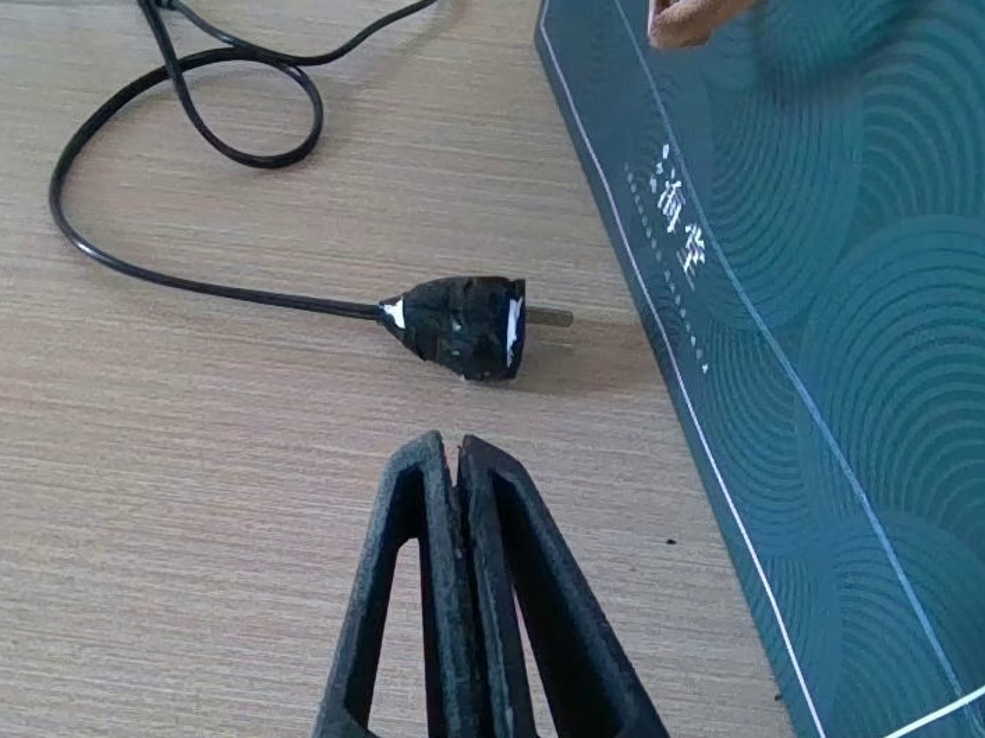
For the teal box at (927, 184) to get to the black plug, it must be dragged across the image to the left.
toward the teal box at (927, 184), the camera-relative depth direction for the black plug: closer
